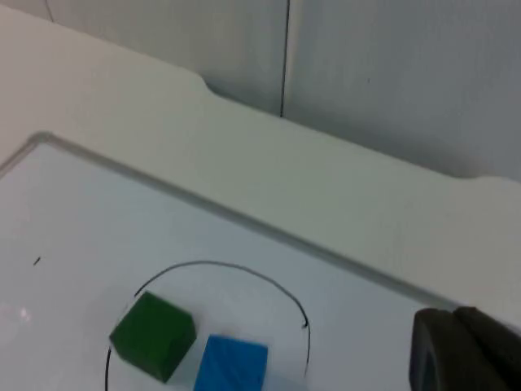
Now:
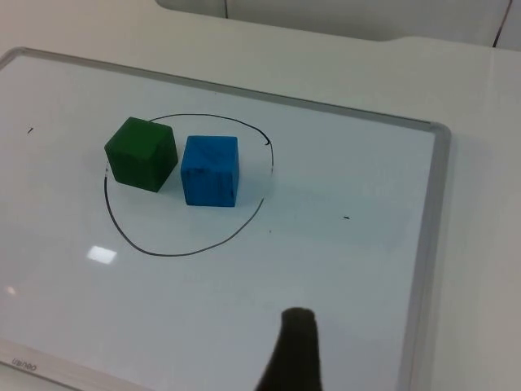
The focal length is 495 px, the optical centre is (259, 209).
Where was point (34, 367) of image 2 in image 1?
out of view
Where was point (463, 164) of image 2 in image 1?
out of view
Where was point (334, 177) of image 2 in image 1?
out of view
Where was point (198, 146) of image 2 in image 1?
[219, 353]
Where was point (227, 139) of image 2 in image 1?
[256, 349]
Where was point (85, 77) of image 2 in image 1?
[109, 189]
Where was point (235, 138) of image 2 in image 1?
[266, 348]
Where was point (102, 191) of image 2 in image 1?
[103, 370]
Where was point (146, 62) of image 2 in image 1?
[181, 173]
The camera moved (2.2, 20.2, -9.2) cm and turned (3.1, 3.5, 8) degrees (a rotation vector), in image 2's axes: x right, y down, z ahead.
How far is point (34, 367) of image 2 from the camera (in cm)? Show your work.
In image 1: out of view, so can't triangulate
Depth ~ 38.7 cm
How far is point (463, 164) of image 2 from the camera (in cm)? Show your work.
In image 1: out of view, so can't triangulate
Depth ~ 53.4 cm
